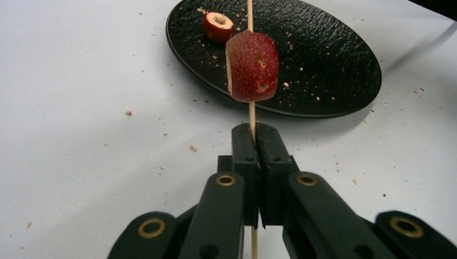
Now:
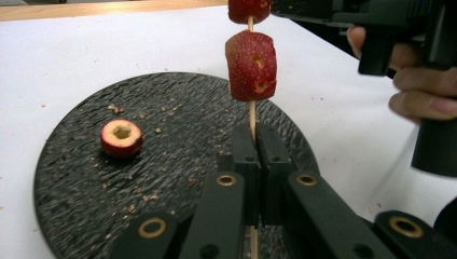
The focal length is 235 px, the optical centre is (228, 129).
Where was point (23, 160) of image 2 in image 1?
[142, 45]
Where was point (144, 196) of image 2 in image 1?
hidden
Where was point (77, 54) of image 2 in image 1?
out of view
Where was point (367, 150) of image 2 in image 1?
[407, 57]
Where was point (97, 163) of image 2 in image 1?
[203, 44]
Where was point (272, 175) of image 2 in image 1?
on the gripper
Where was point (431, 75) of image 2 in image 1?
out of view
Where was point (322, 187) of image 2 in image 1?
on the gripper
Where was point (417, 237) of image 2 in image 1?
on the gripper
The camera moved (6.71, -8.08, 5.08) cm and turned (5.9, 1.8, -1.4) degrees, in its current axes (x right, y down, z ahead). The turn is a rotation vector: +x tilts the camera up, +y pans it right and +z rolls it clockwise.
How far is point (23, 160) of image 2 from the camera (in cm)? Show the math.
In image 1: (142, 45)
Lens distortion: small
Without the rotation = (142, 45) rotated by (-5.9, -1.8, 1.4) degrees = (138, 69)
Parallax in x = 138 − 23 = 115 px
Pixels from centre = 138 − 228 = -90 px
Depth = (focal length × move right − pixels from centre × move ahead) ÷ parallax = (235 × 6.71 − (-90) × 5.08) ÷ 115 = (1576.85 − (-457.2)) ÷ 115 = 2034.05 ÷ 115 = 17.7 cm
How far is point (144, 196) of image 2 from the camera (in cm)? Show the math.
In image 1: hidden, so can't triangulate
Estimated depth ≈ 16.3 cm
